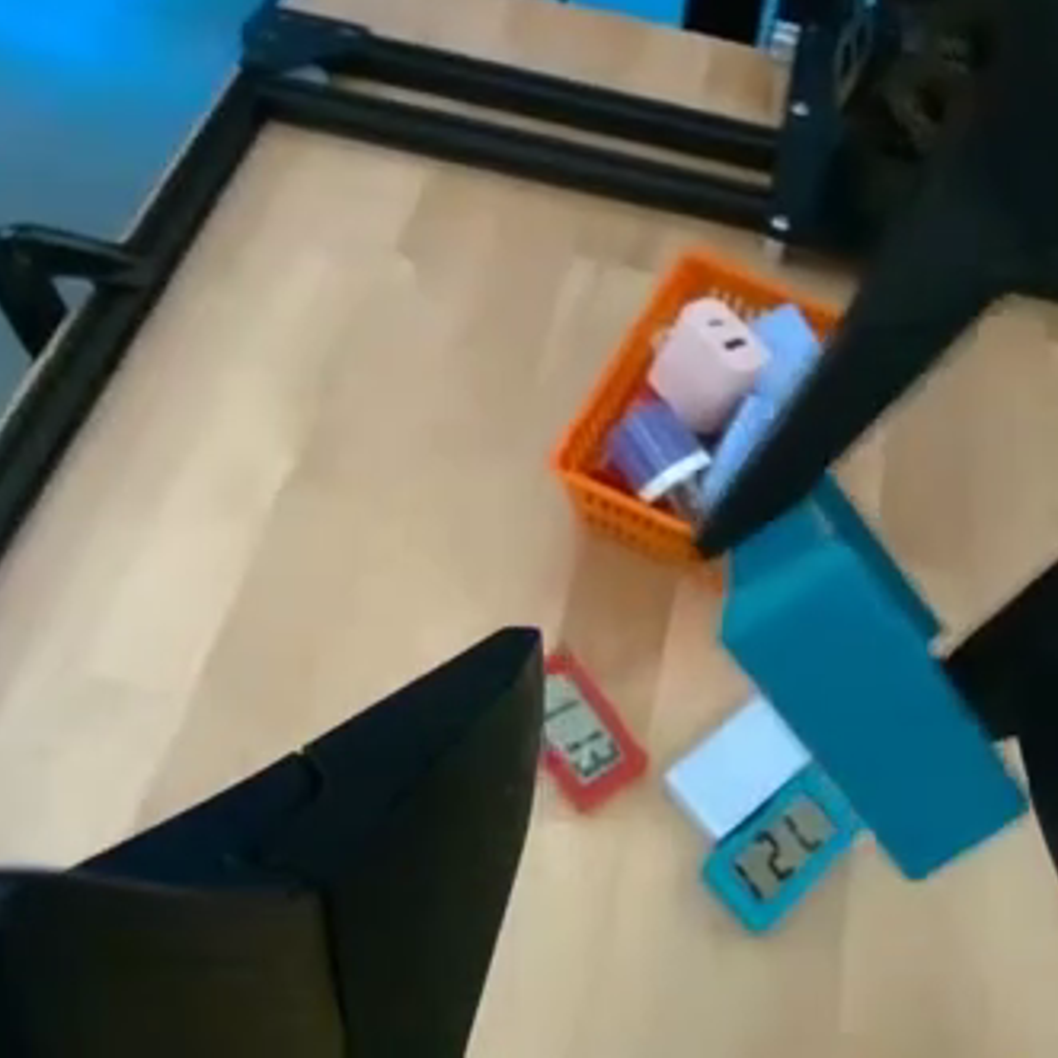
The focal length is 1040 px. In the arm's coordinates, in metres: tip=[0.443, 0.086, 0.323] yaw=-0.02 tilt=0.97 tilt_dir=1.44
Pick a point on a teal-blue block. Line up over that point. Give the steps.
Teal-blue block: pixel (823, 615)
Going straight down, the gripper lands at: (776, 673)
Error right in the picture ~ 0.003 m
Error up in the picture ~ 0.002 m
Picture right, in the arm's axes = (cos(yaw), sin(yaw)) = (cos(-0.02), sin(-0.02)) = (1.000, -0.020)
Picture up, in the arm's axes = (-sin(yaw), cos(yaw)) = (0.020, 1.000)
Move = error right * picture right + error up * picture up = 0.003 * (1.000, -0.020) + 0.002 * (0.020, 1.000) = (0.003, 0.002) m
Goal = tip + move = (0.443, 0.086) + (0.003, 0.002) = (0.446, 0.088) m
Length of the move = sqrt(0.003**2 + 0.002**2) = 0.004 m
Lined up already (within 0.02 m)? 0.004 < 0.02, so yes
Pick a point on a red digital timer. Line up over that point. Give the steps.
Red digital timer: pixel (596, 759)
Going straight down, the gripper lands at: (776, 673)
Error right in the picture ~ 0.002 m
Error up in the picture ~ 0.108 m, ignoring height (the point only appears below the landing spot because of the viewpoint)
Picture right, in the arm's axes = (cos(yaw), sin(yaw)) = (cos(-0.02), sin(-0.02)) = (1.000, -0.020)
Picture up, in the arm's axes = (-sin(yaw), cos(yaw)) = (0.020, 1.000)
Move = error right * picture right + error up * picture up = 0.002 * (1.000, -0.020) + 0.108 * (0.020, 1.000) = (0.004, 0.108) m
Goal = tip + move = (0.443, 0.086) + (0.004, 0.108) = (0.447, 0.194) m
Length of the move = sqrt(0.004**2 + 0.108**2) = 0.108 m
Lined up already (within 0.02 m)? 0.108 >= 0.02, so no
